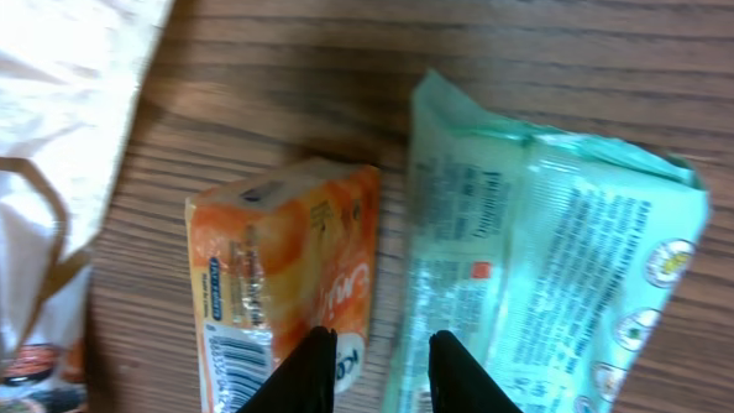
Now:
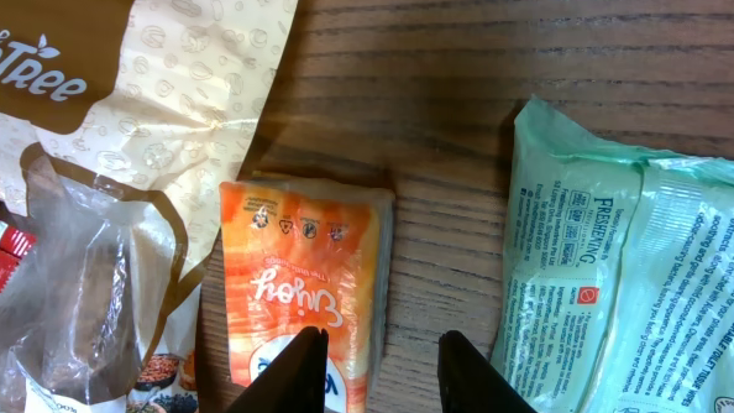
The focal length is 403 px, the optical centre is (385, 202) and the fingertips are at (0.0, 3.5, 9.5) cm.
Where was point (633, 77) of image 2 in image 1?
[529, 57]
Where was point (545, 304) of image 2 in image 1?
[440, 280]
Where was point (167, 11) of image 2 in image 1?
out of view
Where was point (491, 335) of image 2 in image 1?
[397, 314]
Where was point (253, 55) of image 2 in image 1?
[133, 9]
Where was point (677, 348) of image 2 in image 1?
[561, 318]
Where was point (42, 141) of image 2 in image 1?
out of view
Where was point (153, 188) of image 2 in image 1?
[16, 155]
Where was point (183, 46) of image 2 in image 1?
out of view
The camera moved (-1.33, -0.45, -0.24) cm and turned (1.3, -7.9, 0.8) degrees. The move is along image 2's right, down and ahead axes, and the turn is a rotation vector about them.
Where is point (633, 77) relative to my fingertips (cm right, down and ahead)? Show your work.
In image 1: (529, 57)
Lens distortion: small
Without the rotation = (529, 57) rotated by (-1.3, 7.9, -0.8) degrees = (592, 56)
Parallax in x = 592 − 633 = -41 px
Pixels from centre = 592 − 385 = 207 px
Depth = (focal length × move right − pixels from centre × move ahead) ÷ parallax = (403 × (-1.33) − 207 × (-0.24)) ÷ (-41) = (-535.99 − (-49.68)) ÷ (-41) = -486.31 ÷ (-41) = 11.9 cm
Right of the camera = (x − centre x) × depth ÷ focal length = (633 − 385) × 11.9 ÷ 403 = 7.3 cm
Down from the camera = (y − centre y) × depth ÷ focal length = (77 − 202) × 11.9 ÷ 403 = -3.7 cm
Offset = (right, down, depth) − fingertips = (7.3, -3.7, 11.9) − (0.0, 3.5, 9.5) = (7.3, -7.2, 2.4) cm
Between the fingers? no
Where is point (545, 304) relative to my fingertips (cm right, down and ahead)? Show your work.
In image 1: (440, 280)
Lens distortion: small
Without the rotation = (440, 280) rotated by (-1.3, 7.9, -0.8) degrees = (500, 291)
Parallax in x = 500 − 545 = -45 px
Pixels from centre = 500 − 385 = 115 px
Depth = (focal length × move right − pixels from centre × move ahead) ÷ parallax = (403 × (-1.33) − 115 × (-0.24)) ÷ (-45) = (-535.99 − (-27.6)) ÷ (-45) = -508.39 ÷ (-45) = 11.3 cm
Right of the camera = (x − centre x) × depth ÷ focal length = (545 − 385) × 11.3 ÷ 403 = 4.5 cm
Down from the camera = (y − centre y) × depth ÷ focal length = (304 − 202) × 11.3 ÷ 403 = 2.9 cm
Offset = (right, down, depth) − fingertips = (4.5, 2.9, 11.3) − (0.0, 3.5, 9.5) = (4.5, -0.6, 1.8) cm
Between the fingers? no
